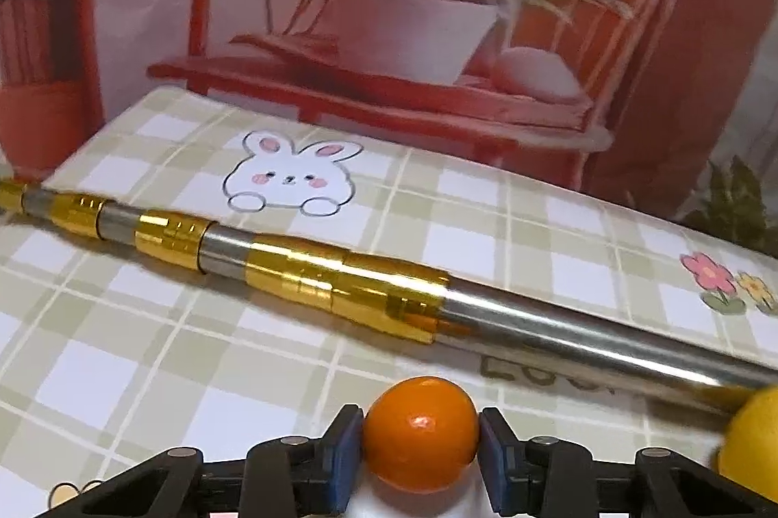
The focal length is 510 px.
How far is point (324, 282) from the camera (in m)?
0.195
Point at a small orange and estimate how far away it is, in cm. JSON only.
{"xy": [421, 433], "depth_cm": 13.1}
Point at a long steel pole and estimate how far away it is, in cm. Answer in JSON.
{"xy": [565, 327], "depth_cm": 19.5}
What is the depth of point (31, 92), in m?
0.422
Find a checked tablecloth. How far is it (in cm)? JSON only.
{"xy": [85, 382], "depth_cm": 16.2}
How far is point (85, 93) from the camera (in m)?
0.433
